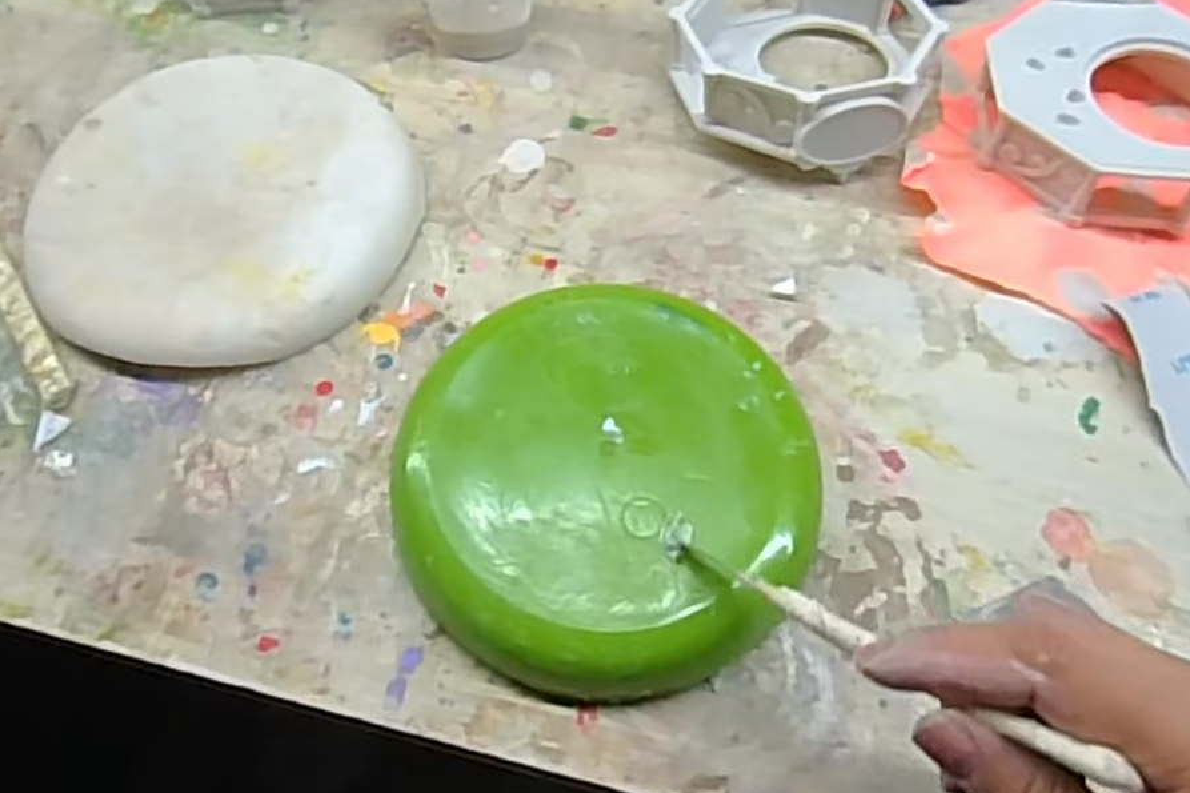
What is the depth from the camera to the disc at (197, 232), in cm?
44.3
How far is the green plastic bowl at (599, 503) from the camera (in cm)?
36.4
